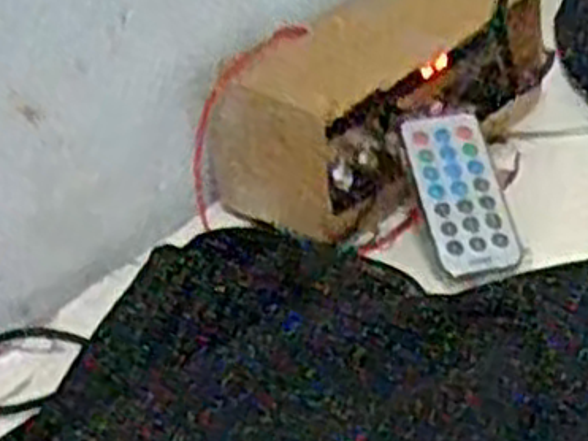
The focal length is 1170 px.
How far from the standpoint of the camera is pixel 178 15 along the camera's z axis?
0.562 metres

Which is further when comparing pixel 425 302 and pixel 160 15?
pixel 160 15

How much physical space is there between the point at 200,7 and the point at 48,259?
0.140 m

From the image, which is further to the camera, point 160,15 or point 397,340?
point 160,15

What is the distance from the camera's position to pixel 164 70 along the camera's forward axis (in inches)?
22.24

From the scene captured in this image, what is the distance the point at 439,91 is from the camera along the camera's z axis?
59.2cm

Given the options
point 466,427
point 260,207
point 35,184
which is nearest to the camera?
point 466,427

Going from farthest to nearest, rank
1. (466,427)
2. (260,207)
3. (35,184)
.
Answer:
1. (260,207)
2. (35,184)
3. (466,427)

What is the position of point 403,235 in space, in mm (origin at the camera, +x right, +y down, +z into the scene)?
(52, 7, 555)

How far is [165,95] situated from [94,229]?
7.3 cm

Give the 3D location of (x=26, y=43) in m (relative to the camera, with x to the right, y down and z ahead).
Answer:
(-0.109, -0.072, 0.494)

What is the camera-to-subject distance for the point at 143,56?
0.552m

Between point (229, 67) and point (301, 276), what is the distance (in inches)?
5.68

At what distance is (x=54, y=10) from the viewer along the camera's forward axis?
1.639 feet

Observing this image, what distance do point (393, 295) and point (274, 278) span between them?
45mm

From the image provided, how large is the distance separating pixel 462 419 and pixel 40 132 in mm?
232

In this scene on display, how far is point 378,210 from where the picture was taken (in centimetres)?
56.3

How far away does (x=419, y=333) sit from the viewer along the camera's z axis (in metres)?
0.407

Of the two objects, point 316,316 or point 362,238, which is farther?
point 362,238

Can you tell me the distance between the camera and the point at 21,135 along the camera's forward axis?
505 mm

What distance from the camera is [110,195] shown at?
1.828 ft

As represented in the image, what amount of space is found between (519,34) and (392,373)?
277mm

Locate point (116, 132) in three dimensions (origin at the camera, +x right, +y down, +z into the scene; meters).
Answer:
(-0.081, -0.041, 0.551)
